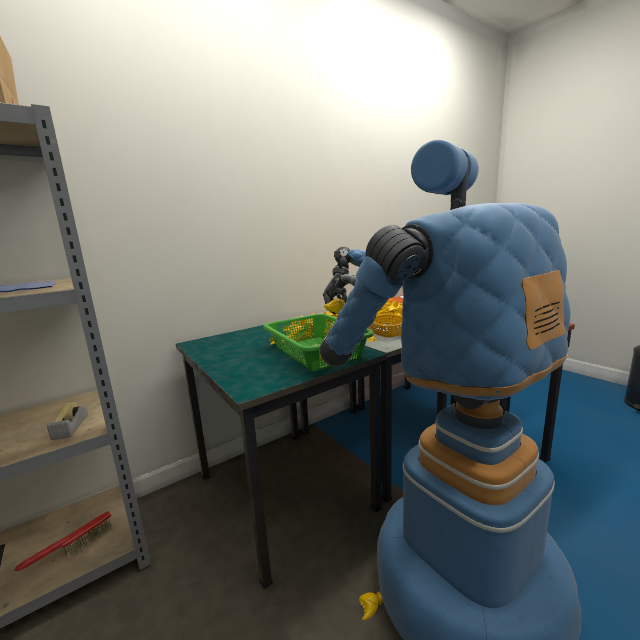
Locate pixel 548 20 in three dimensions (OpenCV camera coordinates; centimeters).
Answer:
(159.4, -208.9, 237.8)

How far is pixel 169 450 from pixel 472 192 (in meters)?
2.724

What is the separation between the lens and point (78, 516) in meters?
1.365

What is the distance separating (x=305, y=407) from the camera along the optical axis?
1.968m

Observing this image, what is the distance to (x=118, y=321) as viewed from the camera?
1.422 metres

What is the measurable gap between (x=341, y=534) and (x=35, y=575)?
1.048m

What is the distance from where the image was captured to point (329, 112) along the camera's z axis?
182.2 cm

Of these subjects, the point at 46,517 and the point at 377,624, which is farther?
the point at 46,517

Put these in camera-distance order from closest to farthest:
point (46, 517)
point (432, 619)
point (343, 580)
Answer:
point (432, 619) < point (343, 580) < point (46, 517)

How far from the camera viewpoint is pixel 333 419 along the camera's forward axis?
215.8 centimetres

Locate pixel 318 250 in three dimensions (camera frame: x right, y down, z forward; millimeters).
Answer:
(-9, -395, 1937)

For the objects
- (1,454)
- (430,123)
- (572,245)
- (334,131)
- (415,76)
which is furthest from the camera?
(572,245)

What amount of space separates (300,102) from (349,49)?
1.472 feet

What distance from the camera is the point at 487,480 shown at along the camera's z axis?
2.745ft

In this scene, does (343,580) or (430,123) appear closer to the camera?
(343,580)

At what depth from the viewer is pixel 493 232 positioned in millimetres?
684

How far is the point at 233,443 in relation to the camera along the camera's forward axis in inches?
71.78

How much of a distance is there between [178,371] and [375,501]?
1049 mm

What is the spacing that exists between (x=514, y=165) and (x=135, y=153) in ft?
8.947

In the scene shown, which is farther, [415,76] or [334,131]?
[415,76]

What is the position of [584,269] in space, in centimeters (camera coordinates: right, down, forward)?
(192.0, -36.7, 247.5)

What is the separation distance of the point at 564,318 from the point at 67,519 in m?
1.858

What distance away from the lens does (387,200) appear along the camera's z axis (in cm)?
217.4
